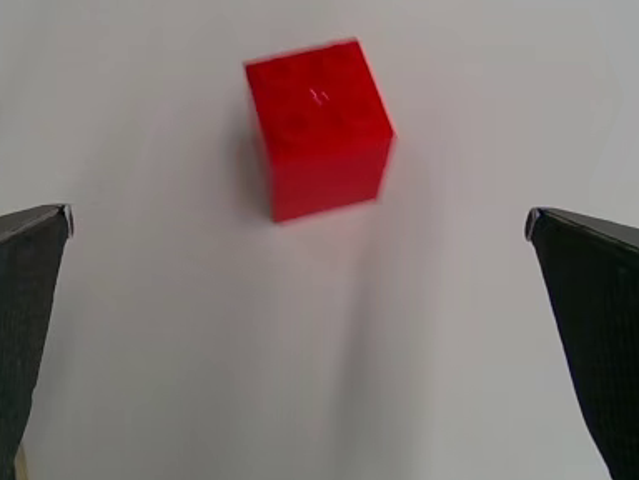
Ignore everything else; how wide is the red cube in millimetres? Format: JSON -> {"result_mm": 30}
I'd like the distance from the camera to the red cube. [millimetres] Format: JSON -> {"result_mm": 151}
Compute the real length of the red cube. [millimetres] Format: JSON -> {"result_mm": 42}
